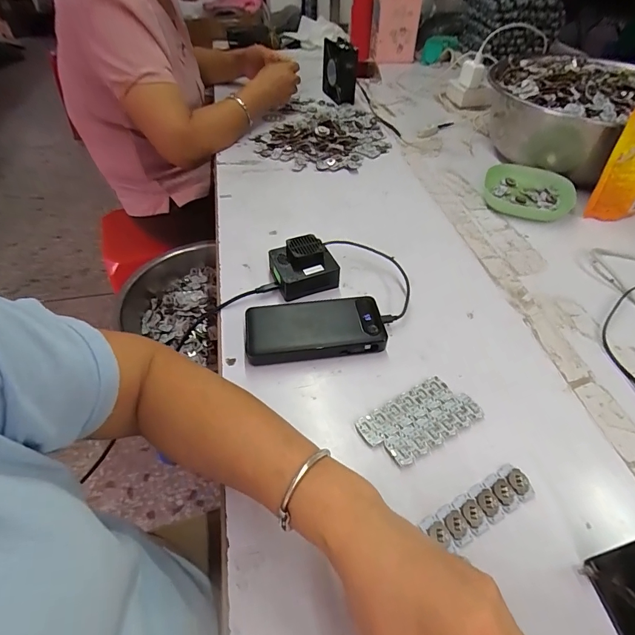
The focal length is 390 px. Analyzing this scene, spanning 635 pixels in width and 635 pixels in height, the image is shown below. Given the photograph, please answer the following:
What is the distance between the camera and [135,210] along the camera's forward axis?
0.952 metres

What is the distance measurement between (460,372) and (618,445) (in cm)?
15.9

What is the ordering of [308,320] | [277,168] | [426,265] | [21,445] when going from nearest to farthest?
[21,445] → [308,320] → [426,265] → [277,168]

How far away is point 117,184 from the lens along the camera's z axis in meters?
0.890

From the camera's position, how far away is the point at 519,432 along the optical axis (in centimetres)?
38.5

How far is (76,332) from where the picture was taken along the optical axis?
10.32 inches

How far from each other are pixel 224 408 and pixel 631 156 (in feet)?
2.275

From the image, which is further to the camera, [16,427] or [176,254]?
[176,254]

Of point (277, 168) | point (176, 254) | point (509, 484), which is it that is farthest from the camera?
point (176, 254)

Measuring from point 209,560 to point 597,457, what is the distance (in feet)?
1.397

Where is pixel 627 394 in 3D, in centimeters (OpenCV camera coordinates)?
(33.3, 8.2, 41.6)

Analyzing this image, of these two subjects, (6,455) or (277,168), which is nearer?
(6,455)

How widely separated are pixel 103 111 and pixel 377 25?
3.245ft

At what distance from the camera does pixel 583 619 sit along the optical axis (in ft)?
0.956

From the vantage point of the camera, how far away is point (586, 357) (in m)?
0.452

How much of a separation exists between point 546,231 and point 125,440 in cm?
120.9

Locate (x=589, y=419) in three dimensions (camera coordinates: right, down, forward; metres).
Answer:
(0.279, 0.105, 0.398)

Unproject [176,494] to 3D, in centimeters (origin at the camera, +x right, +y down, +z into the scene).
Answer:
(-39.0, 48.7, 106.8)

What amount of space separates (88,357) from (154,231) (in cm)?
78.5

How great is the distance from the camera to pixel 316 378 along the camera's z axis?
423mm

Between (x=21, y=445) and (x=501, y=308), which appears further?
(x=501, y=308)

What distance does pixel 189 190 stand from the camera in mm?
919

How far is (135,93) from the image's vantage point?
2.238ft
